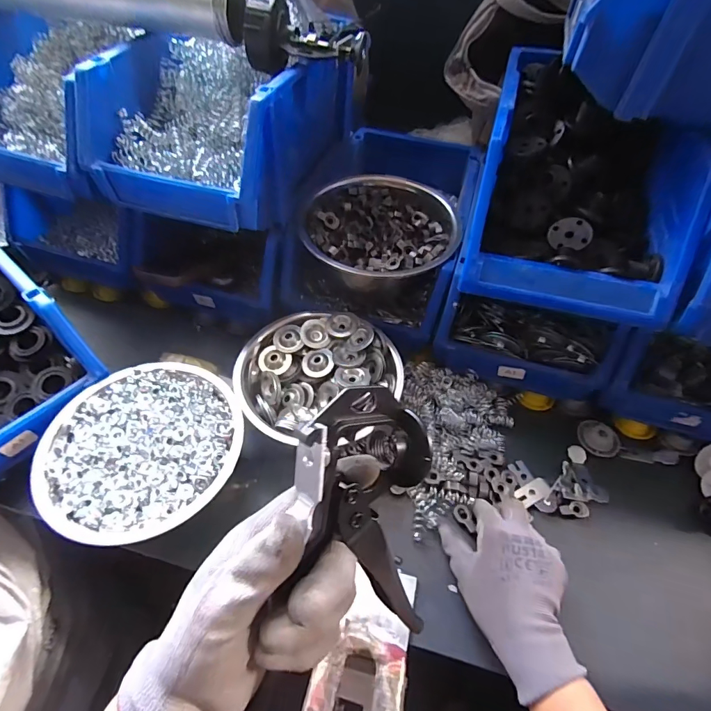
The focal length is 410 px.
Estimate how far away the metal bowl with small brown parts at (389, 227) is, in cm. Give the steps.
Opposite edges: (297, 231), (461, 231)
Actual size ≈ 21.3 cm
Size in the image = 461 - 297 = 164 px
Distance = focal length × actual size / size in the image = 410 × 21.3 / 164 = 53.2 cm
